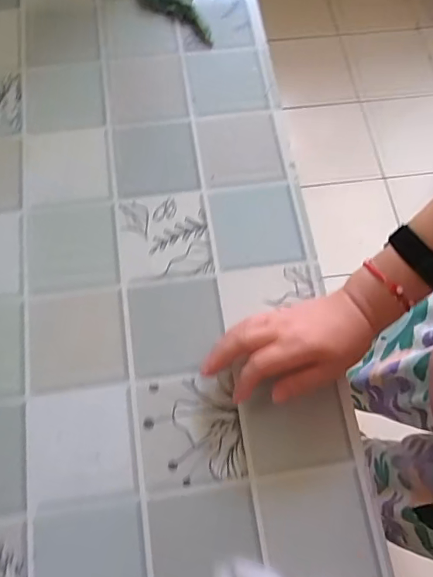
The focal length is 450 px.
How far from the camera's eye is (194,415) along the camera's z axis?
1.420ft

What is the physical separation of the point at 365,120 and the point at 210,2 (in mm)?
1098

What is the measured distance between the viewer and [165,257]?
0.478m

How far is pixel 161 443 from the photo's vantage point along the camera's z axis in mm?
423

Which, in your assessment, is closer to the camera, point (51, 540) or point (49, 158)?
point (51, 540)

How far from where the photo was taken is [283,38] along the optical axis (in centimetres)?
164.6

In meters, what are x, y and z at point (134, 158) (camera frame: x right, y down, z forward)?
(-0.096, -0.151, 0.508)

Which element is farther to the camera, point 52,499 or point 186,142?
point 186,142

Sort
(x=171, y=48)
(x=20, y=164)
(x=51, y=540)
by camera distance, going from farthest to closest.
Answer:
(x=171, y=48) > (x=20, y=164) > (x=51, y=540)

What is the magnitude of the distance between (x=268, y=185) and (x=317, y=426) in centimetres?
26.4

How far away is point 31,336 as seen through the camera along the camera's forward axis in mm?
445

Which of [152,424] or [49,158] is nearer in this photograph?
[152,424]

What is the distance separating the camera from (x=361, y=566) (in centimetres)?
40.3

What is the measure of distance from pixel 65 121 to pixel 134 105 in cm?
8.5

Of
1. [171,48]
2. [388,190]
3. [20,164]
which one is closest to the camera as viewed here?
[20,164]

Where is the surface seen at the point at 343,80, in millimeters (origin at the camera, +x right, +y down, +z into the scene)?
(507, -842, 1792)

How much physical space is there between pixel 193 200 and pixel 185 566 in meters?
0.352

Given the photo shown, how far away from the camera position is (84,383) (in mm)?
433

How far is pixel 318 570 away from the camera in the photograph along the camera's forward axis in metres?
0.400

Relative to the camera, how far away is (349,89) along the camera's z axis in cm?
182.3

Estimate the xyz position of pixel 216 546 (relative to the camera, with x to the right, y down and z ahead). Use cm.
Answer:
(-0.2, 22.2, 40.2)

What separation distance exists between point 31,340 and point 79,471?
0.132 m

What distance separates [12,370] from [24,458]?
0.082 m
